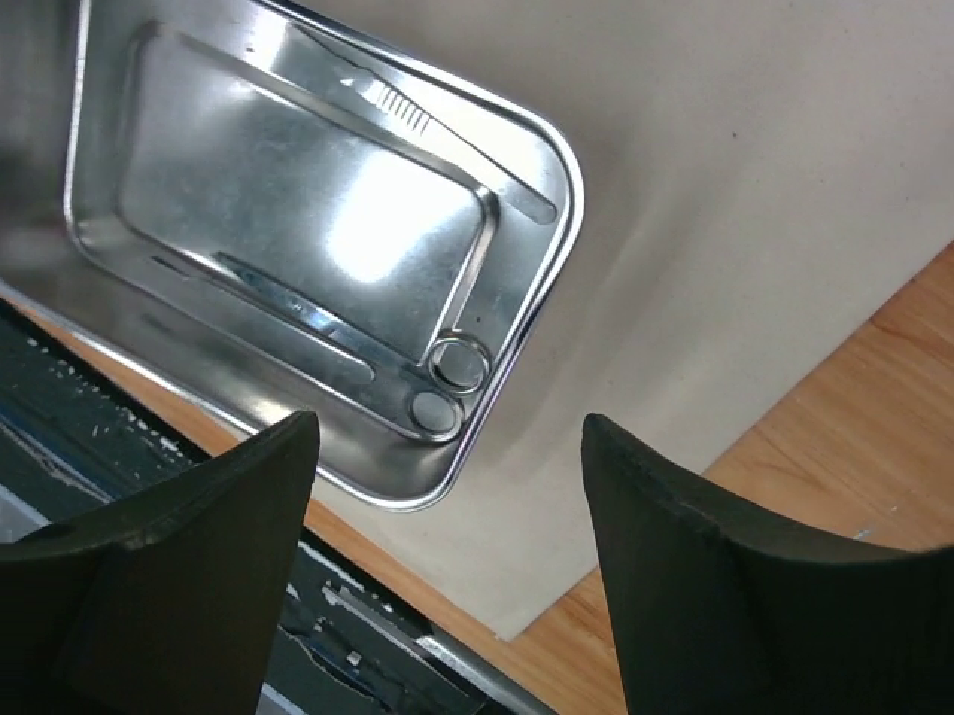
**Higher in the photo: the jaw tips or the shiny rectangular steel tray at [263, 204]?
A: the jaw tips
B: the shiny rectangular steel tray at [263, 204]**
B

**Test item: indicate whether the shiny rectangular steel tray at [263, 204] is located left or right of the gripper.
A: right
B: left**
B

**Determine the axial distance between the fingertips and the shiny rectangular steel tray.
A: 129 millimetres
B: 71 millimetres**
A

